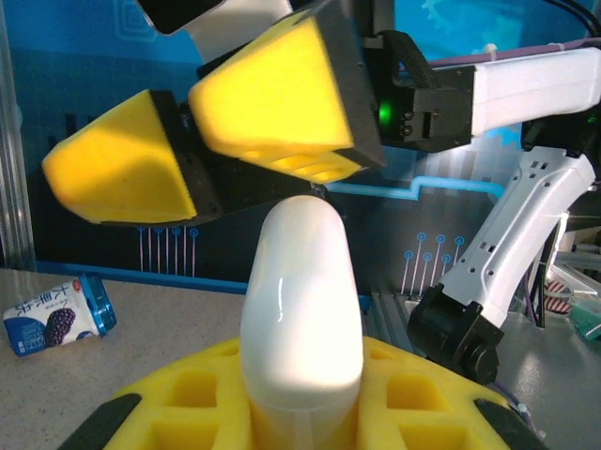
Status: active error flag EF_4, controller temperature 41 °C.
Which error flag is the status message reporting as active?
The active error flag is EF_4.
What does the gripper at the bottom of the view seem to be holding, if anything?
A smooth, rounded white object
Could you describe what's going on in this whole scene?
A robot workspace is seen from a gripper's camera, with yellow gripper parts at the bottom and a smooth white object in front of them. Another robot arm with white links, black joints and yellow fingers reaches in from above. A small blue-and-white container lies on its side on a grey surface, in front of a blue and black backdrop.
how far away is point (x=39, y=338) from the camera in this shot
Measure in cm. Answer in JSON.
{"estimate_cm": 45.9}
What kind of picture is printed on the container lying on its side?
It has a picture of a dark berry that looks like a blackberry.
